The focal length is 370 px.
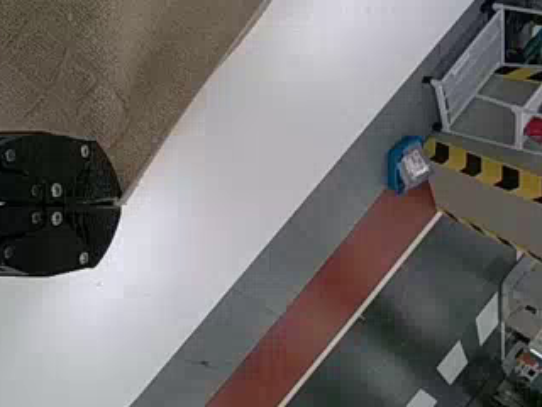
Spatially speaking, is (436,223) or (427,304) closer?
(436,223)

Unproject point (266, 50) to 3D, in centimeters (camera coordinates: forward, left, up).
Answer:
(35.3, 0.5, 14.8)

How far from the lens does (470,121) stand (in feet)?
7.27

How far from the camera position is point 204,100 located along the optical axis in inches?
13.22

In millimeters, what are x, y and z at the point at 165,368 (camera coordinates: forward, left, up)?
(1724, 509, -791)

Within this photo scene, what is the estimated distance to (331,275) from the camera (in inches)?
92.31

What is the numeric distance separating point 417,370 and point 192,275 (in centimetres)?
550.4

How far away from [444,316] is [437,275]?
1260 mm

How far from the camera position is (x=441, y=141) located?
2249 millimetres

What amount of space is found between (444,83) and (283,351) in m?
1.85

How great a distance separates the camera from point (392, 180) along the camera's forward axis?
86.62 inches

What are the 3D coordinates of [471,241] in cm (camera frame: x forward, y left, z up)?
(390.4, -204.1, -38.9)

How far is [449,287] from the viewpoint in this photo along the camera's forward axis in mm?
4177

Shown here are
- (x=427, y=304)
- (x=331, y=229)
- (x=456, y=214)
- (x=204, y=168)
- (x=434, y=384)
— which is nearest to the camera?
(x=204, y=168)

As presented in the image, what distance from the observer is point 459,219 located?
2771 millimetres

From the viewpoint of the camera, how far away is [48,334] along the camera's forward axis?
1.109ft

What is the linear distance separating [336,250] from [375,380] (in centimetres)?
255.4

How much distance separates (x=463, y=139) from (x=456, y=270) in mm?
2305

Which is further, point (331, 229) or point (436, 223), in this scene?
point (436, 223)

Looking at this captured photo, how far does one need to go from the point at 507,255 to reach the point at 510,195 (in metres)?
3.82

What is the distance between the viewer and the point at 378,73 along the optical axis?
465 millimetres

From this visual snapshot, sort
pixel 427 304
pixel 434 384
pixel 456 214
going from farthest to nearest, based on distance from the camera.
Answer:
pixel 434 384 > pixel 427 304 > pixel 456 214
